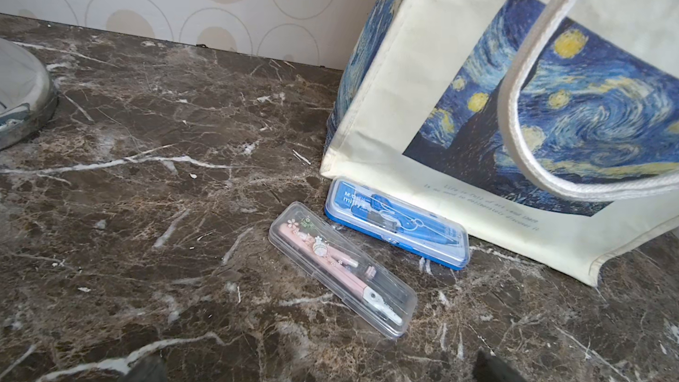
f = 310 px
At full length, the pink compass case at pixel (x=341, y=269) measures close to 14 centimeters.
In reality, the pink compass case at pixel (x=341, y=269) is 4 centimeters wide.
Comparing the pink compass case at pixel (x=341, y=269) and the blue compass case at pixel (x=397, y=229), the more distant object is the blue compass case.
